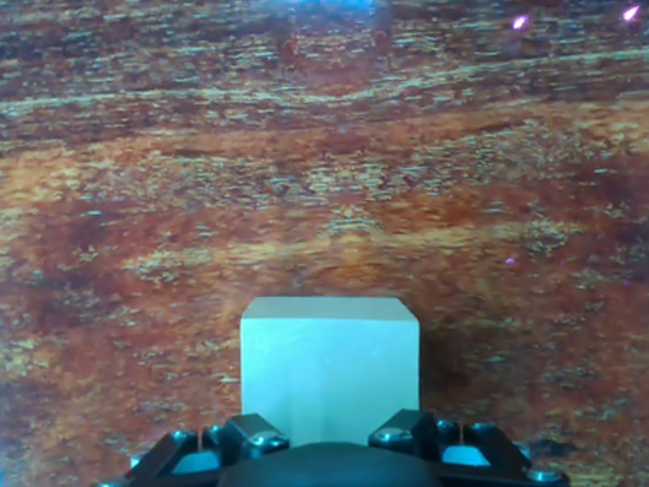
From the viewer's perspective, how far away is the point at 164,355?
0.274 m

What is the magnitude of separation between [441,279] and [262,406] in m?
0.117

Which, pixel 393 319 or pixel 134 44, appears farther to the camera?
pixel 134 44

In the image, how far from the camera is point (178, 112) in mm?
272

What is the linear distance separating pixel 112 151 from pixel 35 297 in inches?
2.69

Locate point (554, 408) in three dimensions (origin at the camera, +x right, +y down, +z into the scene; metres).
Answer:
(0.095, 0.068, 0.271)

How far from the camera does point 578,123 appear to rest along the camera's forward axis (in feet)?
0.875

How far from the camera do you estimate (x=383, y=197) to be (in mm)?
270

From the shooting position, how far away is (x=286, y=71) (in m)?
0.270

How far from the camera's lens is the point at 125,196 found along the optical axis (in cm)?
27.3

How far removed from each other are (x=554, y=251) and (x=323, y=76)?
120 mm

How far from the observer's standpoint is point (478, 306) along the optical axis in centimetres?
27.0

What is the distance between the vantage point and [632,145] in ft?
0.873

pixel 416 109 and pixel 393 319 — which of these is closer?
pixel 393 319

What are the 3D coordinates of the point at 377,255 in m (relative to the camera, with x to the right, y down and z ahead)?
(0.022, 0.005, 0.271)

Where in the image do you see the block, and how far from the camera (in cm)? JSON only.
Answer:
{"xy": [328, 363], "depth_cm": 17.7}

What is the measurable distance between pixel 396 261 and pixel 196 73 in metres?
0.114
